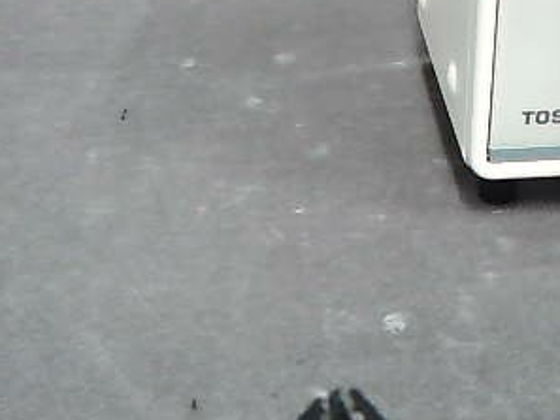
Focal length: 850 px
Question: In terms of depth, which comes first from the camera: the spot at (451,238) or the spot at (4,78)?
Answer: spot at (451,238)

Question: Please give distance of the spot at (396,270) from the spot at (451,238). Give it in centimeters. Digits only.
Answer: 3.5

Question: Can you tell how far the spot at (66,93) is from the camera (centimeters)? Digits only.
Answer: 55.6

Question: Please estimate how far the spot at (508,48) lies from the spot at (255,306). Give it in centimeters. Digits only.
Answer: 14.7

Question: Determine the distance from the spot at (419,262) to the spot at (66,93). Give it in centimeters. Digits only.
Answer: 28.7

